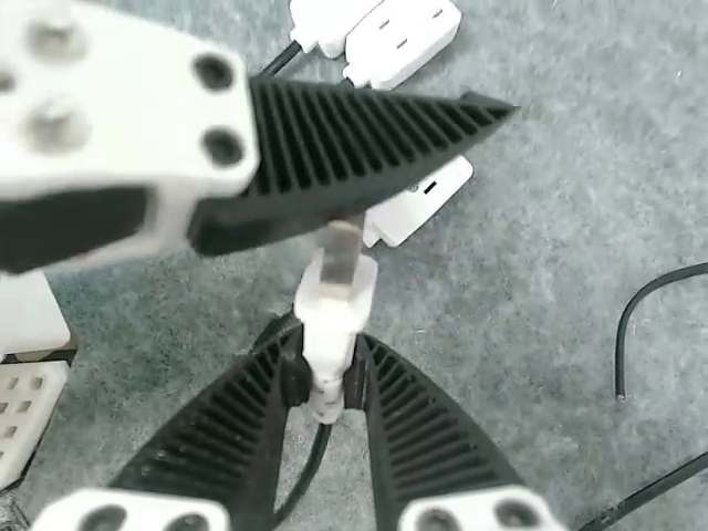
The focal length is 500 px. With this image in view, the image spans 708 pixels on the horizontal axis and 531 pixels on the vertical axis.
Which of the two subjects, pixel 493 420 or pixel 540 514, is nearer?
pixel 540 514

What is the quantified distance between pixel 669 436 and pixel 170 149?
0.252 meters

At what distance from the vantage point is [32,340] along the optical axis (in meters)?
0.201

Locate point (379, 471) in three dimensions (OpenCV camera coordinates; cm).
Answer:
(0.3, 3.7, 8.9)

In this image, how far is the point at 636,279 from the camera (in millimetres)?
237

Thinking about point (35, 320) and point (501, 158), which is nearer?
point (35, 320)

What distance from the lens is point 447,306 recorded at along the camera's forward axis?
0.227m

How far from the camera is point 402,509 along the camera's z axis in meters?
0.078

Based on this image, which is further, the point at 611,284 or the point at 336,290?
the point at 611,284

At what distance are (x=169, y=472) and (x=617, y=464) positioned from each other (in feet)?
0.693

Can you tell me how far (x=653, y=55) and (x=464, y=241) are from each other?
0.460ft

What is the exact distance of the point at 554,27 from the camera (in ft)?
0.823

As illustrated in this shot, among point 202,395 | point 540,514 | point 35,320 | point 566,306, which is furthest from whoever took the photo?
point 566,306

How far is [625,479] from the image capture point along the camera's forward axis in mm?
224

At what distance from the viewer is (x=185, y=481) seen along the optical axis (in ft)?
0.262

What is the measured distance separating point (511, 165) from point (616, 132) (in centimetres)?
5.7

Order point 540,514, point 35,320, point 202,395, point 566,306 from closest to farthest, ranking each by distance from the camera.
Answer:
1. point 540,514
2. point 202,395
3. point 35,320
4. point 566,306

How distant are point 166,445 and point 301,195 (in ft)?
0.165

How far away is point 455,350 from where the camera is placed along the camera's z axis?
0.225 meters

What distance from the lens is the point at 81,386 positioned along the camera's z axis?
0.213 metres

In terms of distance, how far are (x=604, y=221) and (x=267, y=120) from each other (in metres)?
0.208

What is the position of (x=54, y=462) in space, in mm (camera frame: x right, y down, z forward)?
(-129, 82, 208)

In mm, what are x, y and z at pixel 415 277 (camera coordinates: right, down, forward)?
(24, 5, 228)
